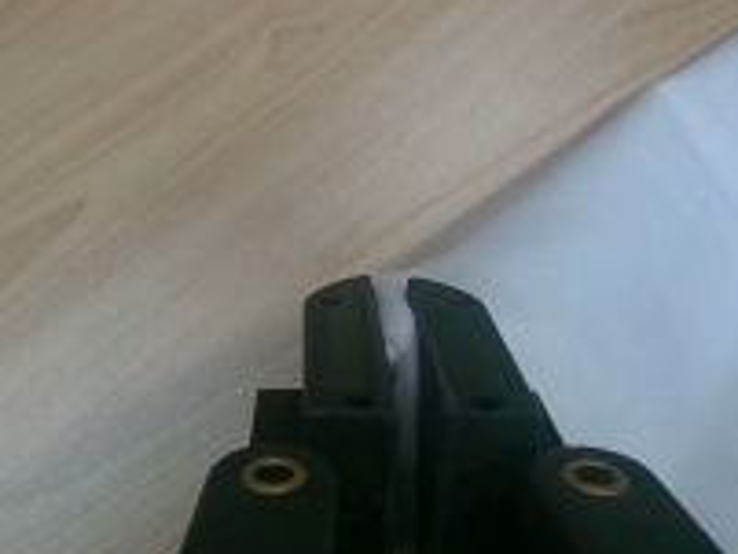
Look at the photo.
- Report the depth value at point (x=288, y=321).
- Around 191 mm
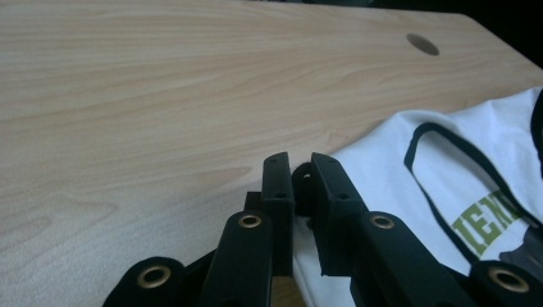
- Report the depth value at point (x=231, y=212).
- Around 146 mm
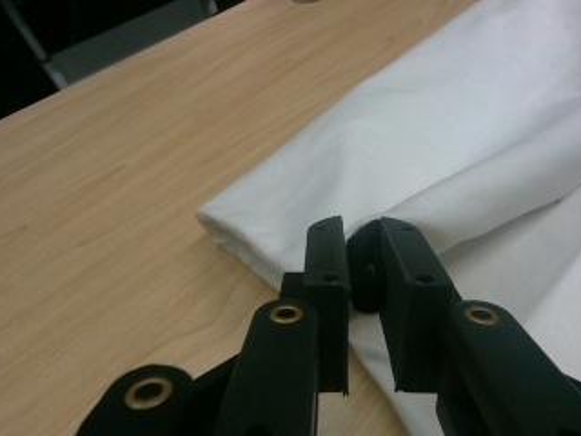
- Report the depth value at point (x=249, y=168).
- Around 259 mm
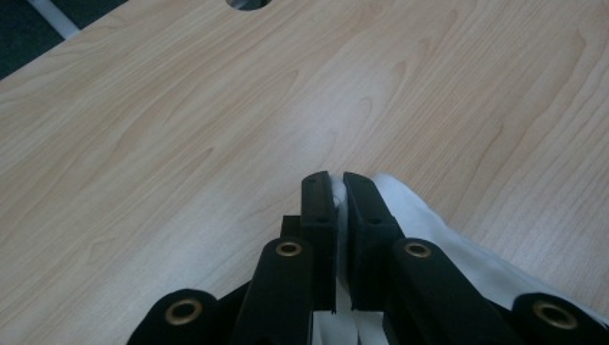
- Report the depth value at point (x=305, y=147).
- Around 236 mm
